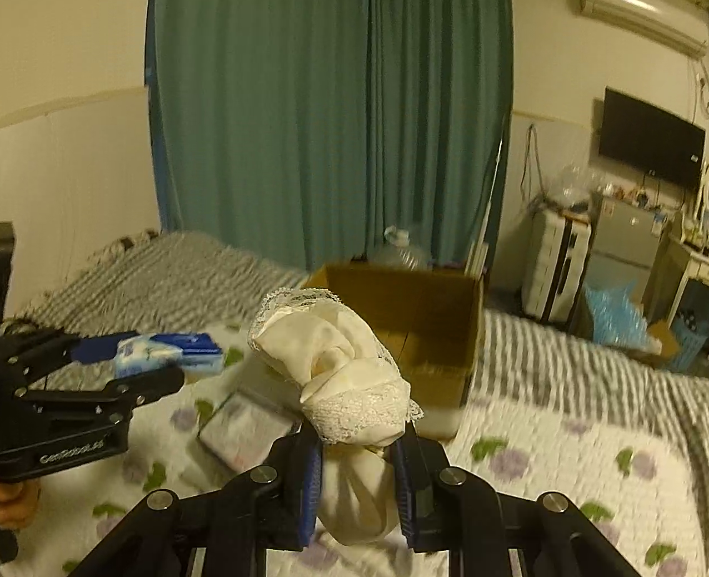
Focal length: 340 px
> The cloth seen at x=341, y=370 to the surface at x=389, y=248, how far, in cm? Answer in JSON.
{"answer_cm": 164.1}
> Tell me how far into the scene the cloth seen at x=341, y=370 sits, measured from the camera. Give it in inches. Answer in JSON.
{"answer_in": 4.0}
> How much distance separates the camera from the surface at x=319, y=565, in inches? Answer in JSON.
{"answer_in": 9.0}
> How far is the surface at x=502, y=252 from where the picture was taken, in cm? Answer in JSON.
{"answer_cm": 205.6}
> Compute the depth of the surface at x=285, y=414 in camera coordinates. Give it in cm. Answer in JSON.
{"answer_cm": 31.4}
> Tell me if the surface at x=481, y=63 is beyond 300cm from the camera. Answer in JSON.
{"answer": false}
